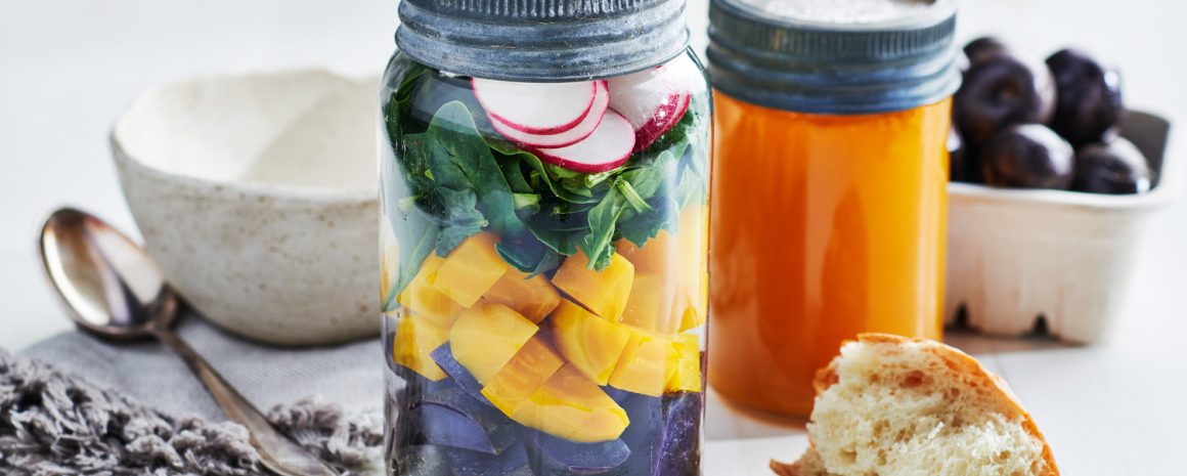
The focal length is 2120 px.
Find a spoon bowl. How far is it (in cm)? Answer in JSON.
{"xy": [104, 277], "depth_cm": 87.8}
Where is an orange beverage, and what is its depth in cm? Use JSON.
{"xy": [821, 241], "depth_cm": 77.9}
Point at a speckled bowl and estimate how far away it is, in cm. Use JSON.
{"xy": [261, 201], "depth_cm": 80.6}
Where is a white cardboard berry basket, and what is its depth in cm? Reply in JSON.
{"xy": [1052, 250], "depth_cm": 84.8}
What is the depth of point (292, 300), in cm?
83.6
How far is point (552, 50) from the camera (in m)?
0.65
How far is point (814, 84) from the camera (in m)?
0.75
